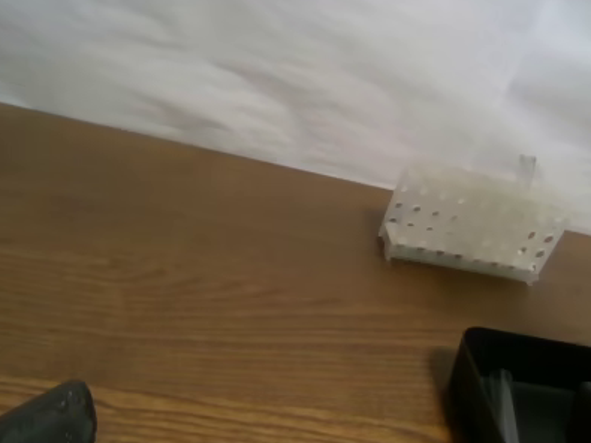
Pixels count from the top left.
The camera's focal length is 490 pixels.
| the spot at pixel (151,29) distance from lens (centimetres) | 56.2 |
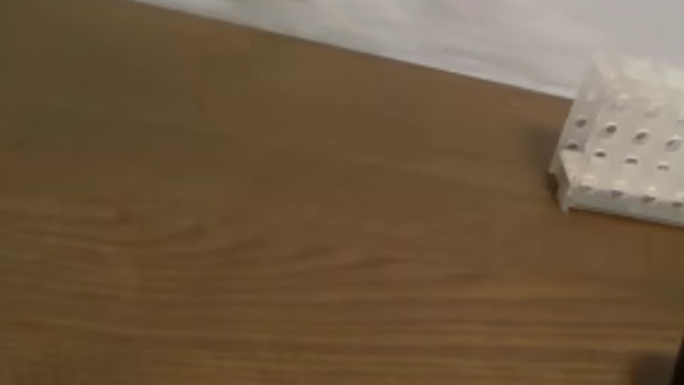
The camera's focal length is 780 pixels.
| the spot at pixel (593,323) distance from lens (centimetres) | 40.5 |
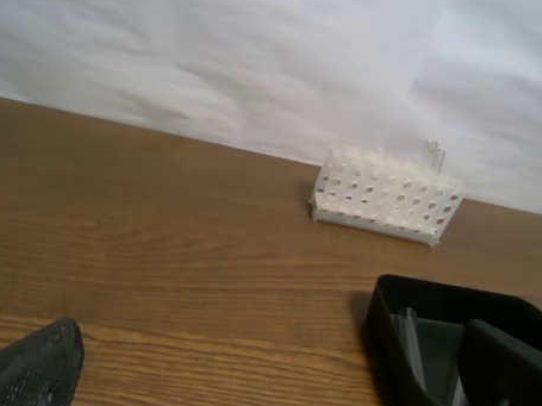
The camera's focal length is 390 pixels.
| the spot at pixel (297,88) distance from lens (centimetres) | 59.8 |
